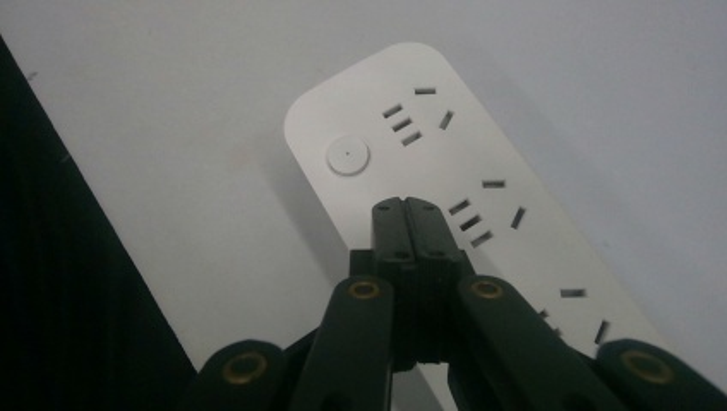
[request] In three-dimensional space, how far apart are pixel (88, 286) and the white power strip at (446, 180)? Use a full sentence.
[reply] The estimated distance from the white power strip at (446, 180) to pixel (88, 286) is 156 mm.
[request] In three-dimensional space, how far apart are pixel (139, 362) and pixel (246, 256)? Use a full sentence.
[reply] The estimated distance from pixel (246, 256) to pixel (139, 362) is 59 mm.
[request] In three-dimensional space, how far apart are pixel (513, 89) and pixel (645, 173)? Use a full sentence.
[reply] The estimated distance from pixel (645, 173) to pixel (513, 89) is 65 mm.
[request] In three-dimensional space, how far apart are pixel (276, 276) and pixel (472, 244)? Use a full sentence.
[reply] The estimated distance from pixel (472, 244) to pixel (276, 276) is 80 mm.
